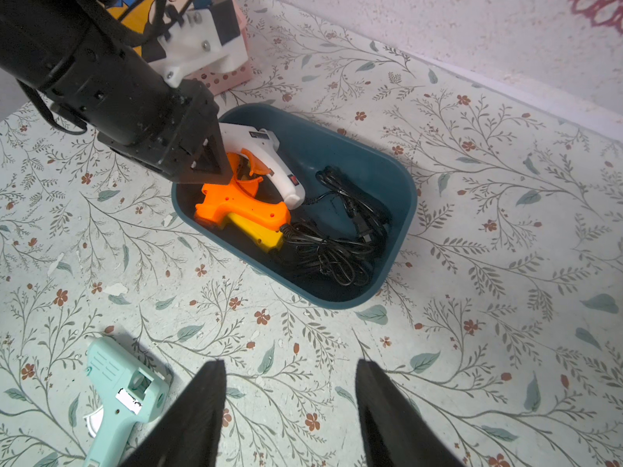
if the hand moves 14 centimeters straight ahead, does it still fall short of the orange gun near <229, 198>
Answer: yes
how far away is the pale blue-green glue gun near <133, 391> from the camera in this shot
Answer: About 25.8 centimeters from the camera.
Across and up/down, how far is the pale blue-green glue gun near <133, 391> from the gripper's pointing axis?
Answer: Shift 15.6 centimeters left and 16.2 centimeters down.
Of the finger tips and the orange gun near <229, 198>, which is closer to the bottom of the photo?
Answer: The finger tips are nearer the bottom of the photo than the orange gun near <229, 198>.
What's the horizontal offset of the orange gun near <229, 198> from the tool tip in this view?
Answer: For the orange gun near <229, 198>: 7.3 centimeters left.
